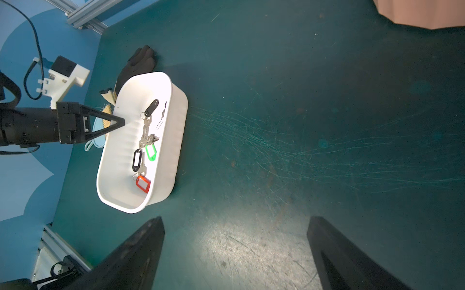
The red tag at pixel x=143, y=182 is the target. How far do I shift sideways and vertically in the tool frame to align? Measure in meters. left: 0.208 m, down: 0.158 m
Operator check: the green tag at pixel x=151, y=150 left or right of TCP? left
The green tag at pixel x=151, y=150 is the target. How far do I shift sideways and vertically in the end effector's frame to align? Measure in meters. left: 0.196 m, down: 0.104 m
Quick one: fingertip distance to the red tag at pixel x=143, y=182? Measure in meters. approximately 0.344 m
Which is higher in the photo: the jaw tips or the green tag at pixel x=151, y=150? the green tag at pixel x=151, y=150
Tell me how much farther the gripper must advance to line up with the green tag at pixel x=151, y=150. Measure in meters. approximately 0.265 m
